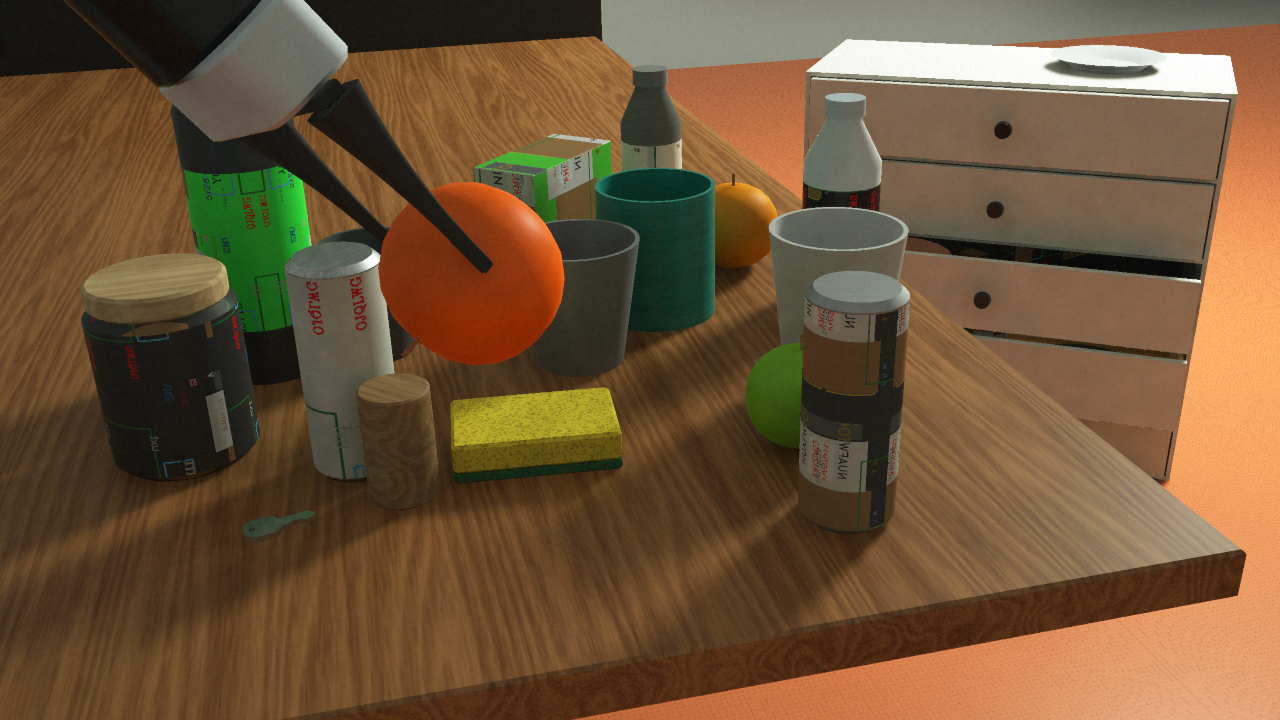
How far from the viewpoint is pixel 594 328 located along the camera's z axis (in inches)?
32.83

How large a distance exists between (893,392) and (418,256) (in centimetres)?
25.7

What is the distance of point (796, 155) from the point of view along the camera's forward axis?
3.962m

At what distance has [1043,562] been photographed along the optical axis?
0.635 meters

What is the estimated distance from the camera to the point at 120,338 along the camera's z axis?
0.690m

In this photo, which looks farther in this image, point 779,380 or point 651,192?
point 651,192

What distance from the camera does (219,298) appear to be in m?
0.716

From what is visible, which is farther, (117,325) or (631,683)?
(117,325)

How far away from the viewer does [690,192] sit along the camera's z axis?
0.955m

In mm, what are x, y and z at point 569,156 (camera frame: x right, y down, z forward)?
(-62, -179, 1085)

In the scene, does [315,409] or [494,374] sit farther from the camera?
[494,374]

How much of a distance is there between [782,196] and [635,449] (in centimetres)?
53.4

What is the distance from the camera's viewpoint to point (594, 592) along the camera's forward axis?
2.038ft

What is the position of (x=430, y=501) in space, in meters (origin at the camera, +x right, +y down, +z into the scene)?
(-0.120, 0.081, 0.706)

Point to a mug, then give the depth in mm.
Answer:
[666, 243], 893 mm

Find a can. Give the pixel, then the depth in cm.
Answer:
[338,346], 68.7 cm

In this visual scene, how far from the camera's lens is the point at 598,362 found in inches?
33.47

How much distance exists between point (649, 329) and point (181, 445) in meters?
0.348

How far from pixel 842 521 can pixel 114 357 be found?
0.415 m
